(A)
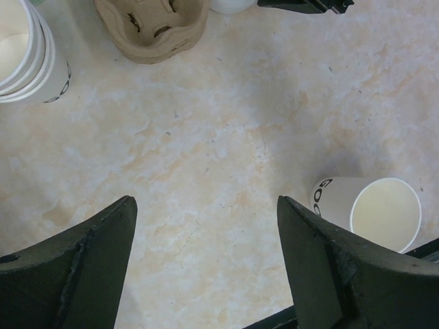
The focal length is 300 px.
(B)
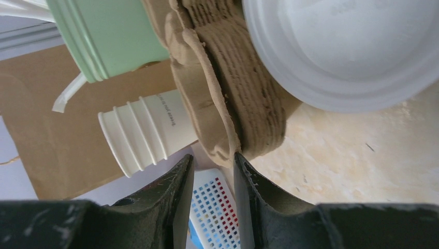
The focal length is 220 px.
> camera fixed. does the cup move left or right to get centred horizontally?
right
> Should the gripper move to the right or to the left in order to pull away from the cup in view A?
left
